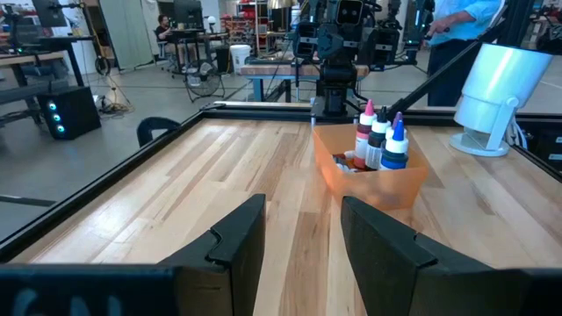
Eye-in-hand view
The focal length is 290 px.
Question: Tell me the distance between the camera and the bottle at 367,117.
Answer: I'd estimate 48.0 cm.

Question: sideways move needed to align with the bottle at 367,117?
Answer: Best guess: 13.1 cm to the right.

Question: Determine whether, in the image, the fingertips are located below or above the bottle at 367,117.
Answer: In the image, the fingertips are below the bottle at 367,117.

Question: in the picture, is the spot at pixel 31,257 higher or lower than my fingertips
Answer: In the picture, the spot at pixel 31,257 appears lower than the fingertips.

